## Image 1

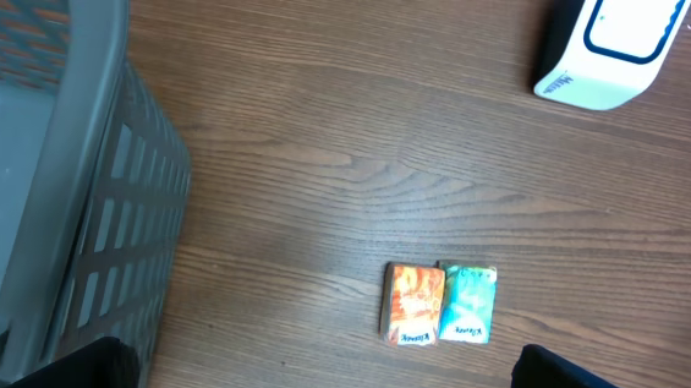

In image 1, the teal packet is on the right.
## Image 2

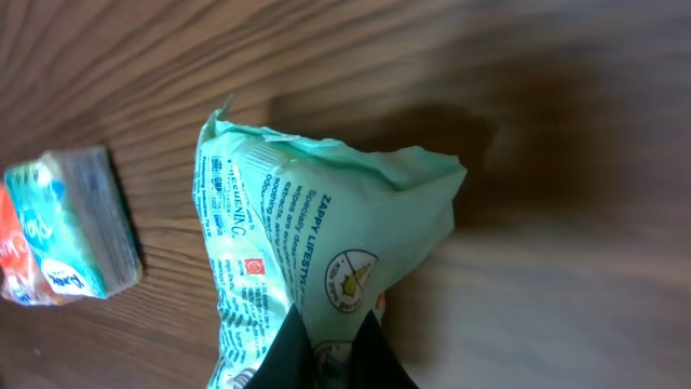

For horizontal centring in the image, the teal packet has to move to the right.
